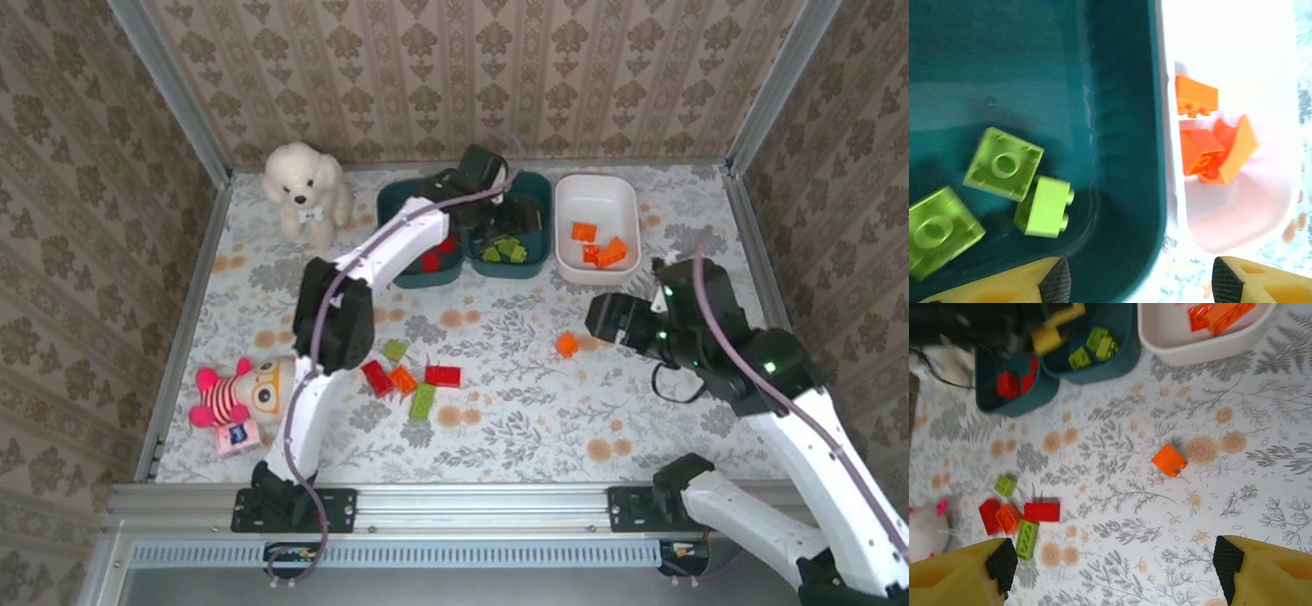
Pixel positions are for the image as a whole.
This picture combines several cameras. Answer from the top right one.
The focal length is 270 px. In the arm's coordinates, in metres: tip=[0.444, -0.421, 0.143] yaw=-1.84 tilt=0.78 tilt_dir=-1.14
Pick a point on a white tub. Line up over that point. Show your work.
White tub: at (1238, 218)
Spot straight below the gripper: (1055, 230)
Gap right in the image ≈ 0.184 m
Gap up in the image ≈ -0.012 m, ignoring height (the point only appears above the landing spot because of the viewpoint)
Image right, in the arm's axes = (cos(yaw), sin(yaw)) = (cos(-1.84), sin(-1.84)) = (-0.266, -0.964)
Image up, in the arm's axes = (-sin(yaw), cos(yaw)) = (0.964, -0.266)
Move = gap right · image right + gap up · image up = 0.184 · (-0.266, -0.964) + (-0.012) · (0.964, -0.266) = (-0.061, -0.174) m
Target = tip + move = (0.444, -0.421) + (-0.061, -0.174) = (0.383, -0.595) m
Distance to move = √((-0.061)² + (-0.174)²) = 0.184 m
Lined up before moving (within 0.02 m)? 0.184 ≥ 0.02, so no
